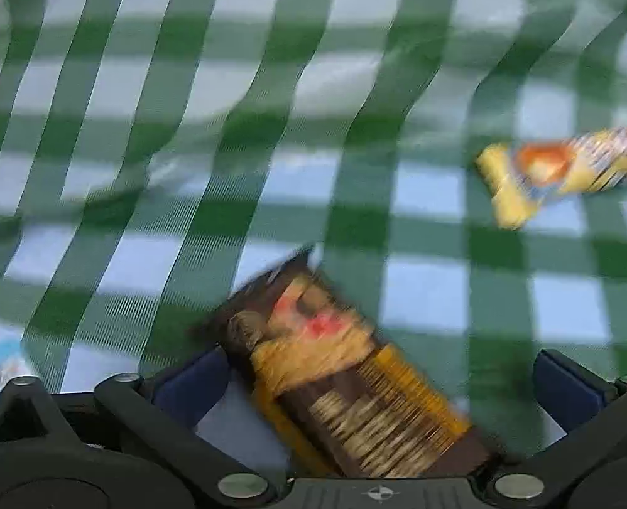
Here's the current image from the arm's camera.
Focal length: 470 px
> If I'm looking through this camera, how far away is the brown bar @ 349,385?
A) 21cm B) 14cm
B
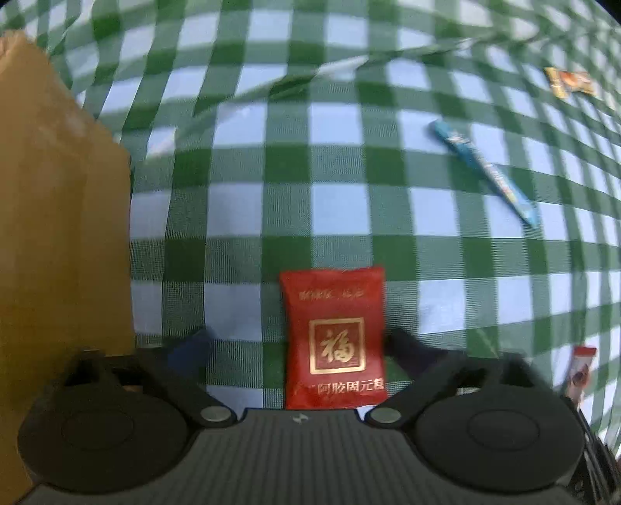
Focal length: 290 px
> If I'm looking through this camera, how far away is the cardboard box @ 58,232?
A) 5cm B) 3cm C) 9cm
C
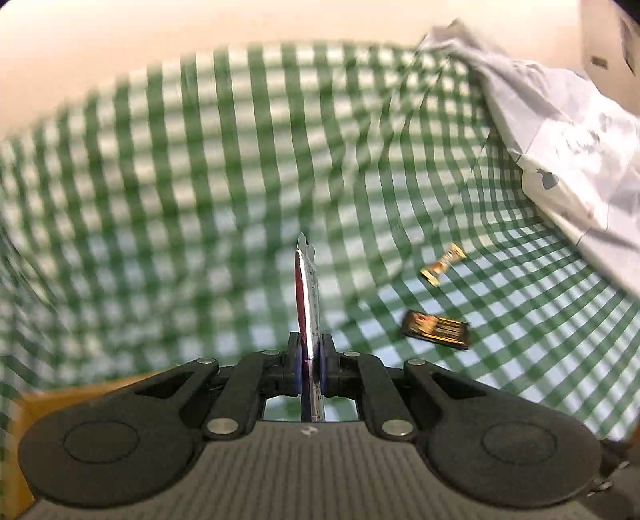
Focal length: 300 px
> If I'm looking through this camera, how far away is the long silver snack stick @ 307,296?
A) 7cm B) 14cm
B
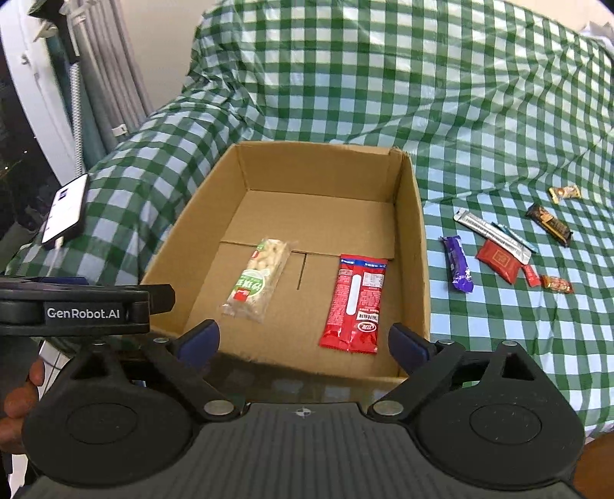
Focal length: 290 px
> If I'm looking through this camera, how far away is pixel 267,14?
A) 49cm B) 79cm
A
